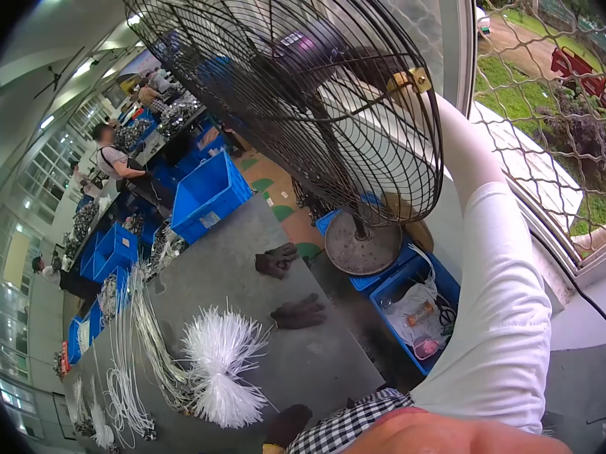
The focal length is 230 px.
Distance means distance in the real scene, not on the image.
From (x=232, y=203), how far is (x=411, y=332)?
121.4 cm

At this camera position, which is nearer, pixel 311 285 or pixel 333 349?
pixel 333 349

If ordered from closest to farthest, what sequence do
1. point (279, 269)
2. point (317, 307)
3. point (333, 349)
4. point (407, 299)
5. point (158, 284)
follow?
point (333, 349), point (317, 307), point (279, 269), point (158, 284), point (407, 299)

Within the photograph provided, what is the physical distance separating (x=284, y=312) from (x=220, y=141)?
7.775 ft

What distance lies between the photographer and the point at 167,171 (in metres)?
2.457

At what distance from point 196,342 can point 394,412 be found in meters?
0.710

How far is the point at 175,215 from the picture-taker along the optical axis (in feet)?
3.684

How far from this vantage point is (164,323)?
0.917 meters

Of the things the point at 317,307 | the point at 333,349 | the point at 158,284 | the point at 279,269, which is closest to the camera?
the point at 333,349

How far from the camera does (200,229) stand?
44.47 inches

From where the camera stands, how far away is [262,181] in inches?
87.45

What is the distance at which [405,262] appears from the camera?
1136 millimetres

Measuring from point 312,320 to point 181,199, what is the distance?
97.2 centimetres

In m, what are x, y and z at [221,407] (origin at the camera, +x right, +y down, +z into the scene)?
(-0.257, 0.543, 0.515)

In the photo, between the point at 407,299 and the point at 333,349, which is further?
the point at 407,299

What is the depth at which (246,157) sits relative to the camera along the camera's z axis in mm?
2578

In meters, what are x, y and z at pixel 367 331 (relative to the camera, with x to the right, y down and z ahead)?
(0.379, 0.630, 1.260)

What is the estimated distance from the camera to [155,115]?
280.7 cm

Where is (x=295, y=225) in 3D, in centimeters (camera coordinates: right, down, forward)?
(-5.9, -1.0, 186.2)

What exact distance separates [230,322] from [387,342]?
0.887 metres

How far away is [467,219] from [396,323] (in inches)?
46.27

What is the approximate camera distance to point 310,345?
2.283 feet
